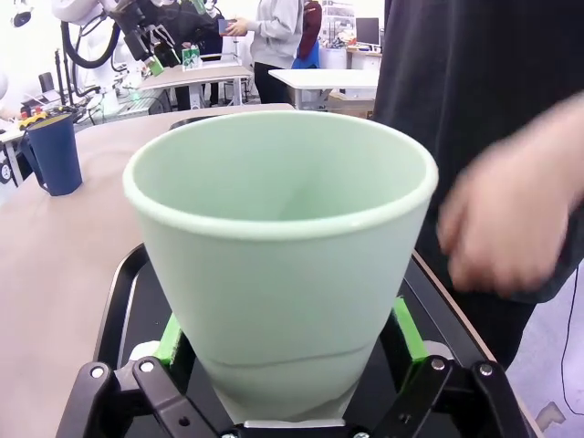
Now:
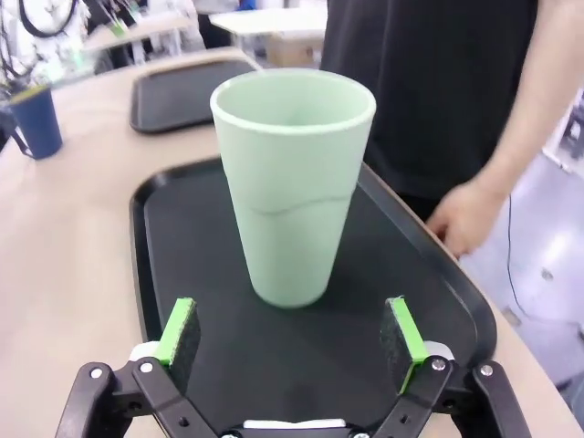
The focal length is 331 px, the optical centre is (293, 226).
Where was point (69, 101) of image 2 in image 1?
[106, 138]
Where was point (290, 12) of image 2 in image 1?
[352, 72]
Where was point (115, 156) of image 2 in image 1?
[129, 208]
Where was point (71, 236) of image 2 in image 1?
[56, 294]
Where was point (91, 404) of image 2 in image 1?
on the gripper
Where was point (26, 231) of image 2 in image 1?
[17, 273]
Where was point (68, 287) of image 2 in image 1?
[36, 354]
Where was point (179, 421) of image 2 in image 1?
on the gripper
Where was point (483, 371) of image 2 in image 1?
on the gripper
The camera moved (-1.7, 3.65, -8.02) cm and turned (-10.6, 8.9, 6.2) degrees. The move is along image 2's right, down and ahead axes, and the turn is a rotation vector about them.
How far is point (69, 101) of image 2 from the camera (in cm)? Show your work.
Match in image 1: (106, 138)
Lens distortion: too large to triangulate
Estimated depth ≈ 61.8 cm
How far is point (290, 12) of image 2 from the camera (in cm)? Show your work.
Match in image 1: (352, 72)
Lens distortion: too large to triangulate
Estimated depth ≈ 147.9 cm
